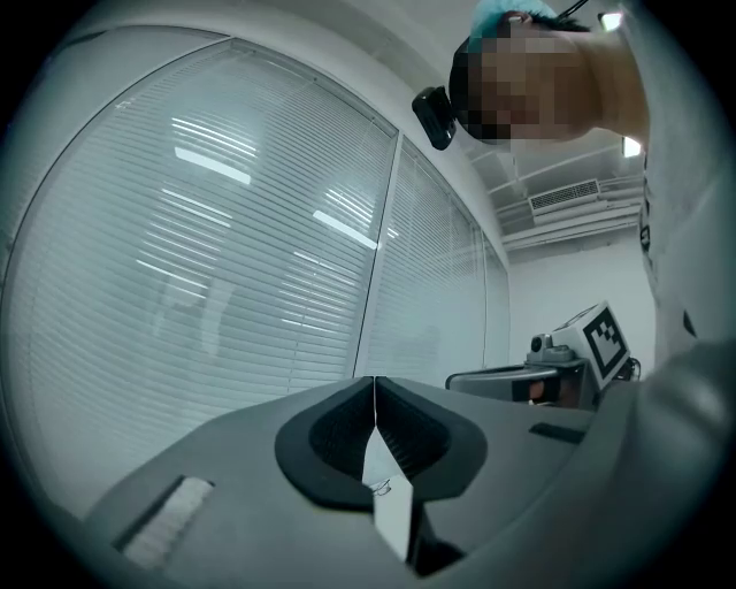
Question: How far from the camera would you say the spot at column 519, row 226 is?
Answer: 216.6 cm

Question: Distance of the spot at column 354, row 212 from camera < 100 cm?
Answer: Yes

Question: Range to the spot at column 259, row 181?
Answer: 36.1 cm

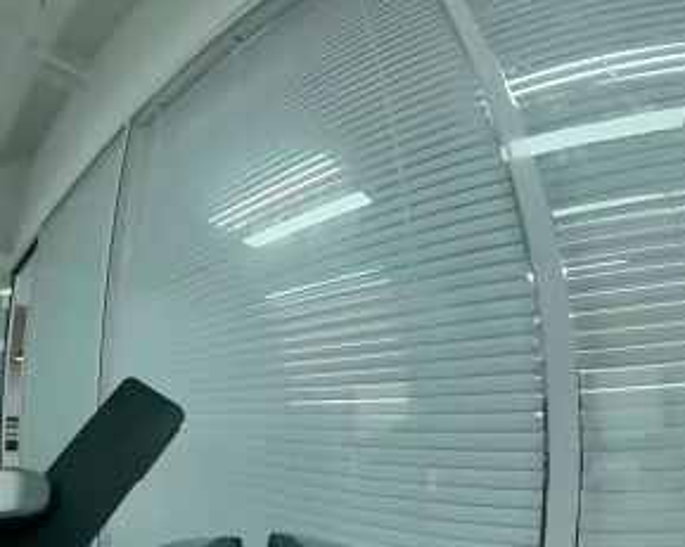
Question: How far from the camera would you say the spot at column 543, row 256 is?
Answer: 40.3 cm

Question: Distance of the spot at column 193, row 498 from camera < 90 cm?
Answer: Yes

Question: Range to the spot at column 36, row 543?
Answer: 9.6 cm

